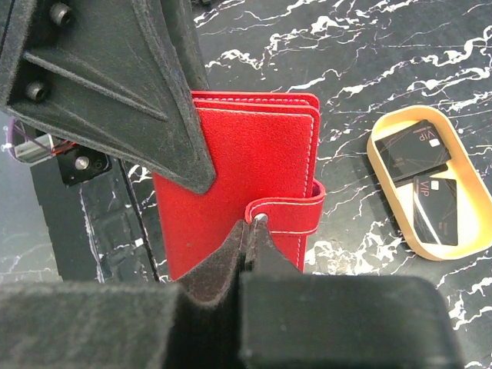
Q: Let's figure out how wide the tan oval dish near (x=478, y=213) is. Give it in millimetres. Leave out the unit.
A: 111
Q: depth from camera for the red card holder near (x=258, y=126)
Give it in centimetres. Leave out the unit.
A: 13.4
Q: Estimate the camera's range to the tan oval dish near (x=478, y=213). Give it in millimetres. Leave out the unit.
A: 405
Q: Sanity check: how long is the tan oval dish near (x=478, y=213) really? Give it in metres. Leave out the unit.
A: 0.192
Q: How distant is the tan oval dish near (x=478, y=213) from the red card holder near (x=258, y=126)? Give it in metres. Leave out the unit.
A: 0.381
